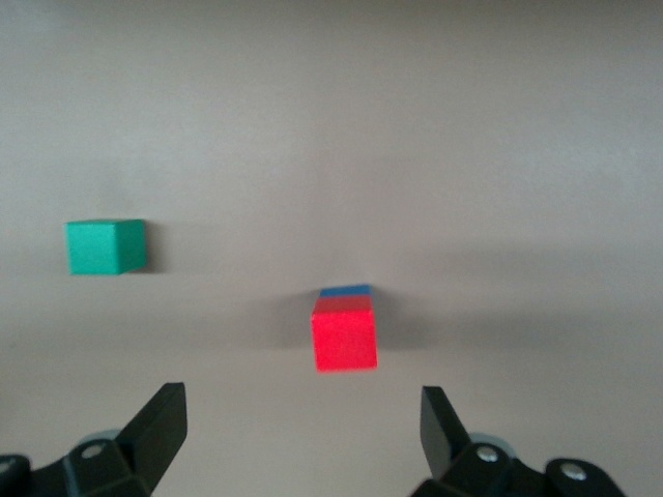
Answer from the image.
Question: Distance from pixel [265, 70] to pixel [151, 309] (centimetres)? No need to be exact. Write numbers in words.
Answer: Twenty-seven centimetres.

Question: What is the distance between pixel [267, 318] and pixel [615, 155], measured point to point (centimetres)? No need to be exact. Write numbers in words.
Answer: Thirty-seven centimetres.

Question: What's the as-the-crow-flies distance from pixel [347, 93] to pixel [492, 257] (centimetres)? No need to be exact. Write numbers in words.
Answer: Twenty-one centimetres.

